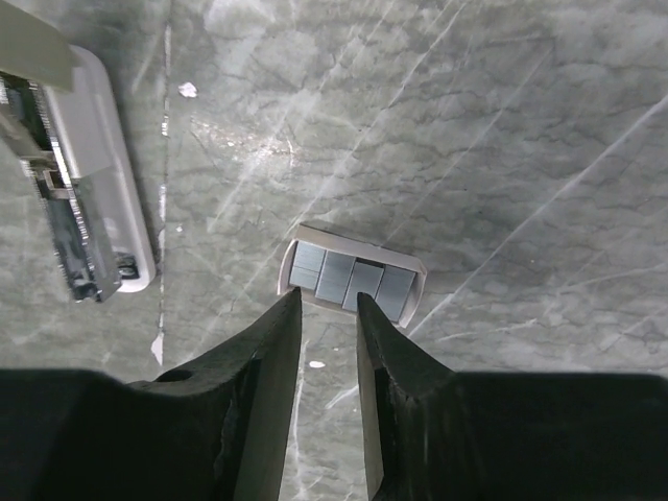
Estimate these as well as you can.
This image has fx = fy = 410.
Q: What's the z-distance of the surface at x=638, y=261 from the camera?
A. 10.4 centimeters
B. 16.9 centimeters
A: B
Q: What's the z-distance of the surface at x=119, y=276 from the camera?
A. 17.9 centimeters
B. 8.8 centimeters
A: A
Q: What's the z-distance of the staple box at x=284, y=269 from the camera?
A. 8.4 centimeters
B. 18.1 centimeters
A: B
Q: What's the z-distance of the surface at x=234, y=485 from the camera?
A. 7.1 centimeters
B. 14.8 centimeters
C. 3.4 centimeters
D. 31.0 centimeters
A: A
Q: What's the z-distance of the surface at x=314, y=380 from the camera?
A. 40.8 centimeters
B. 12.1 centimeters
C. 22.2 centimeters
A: C
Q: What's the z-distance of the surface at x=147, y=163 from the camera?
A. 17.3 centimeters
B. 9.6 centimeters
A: A
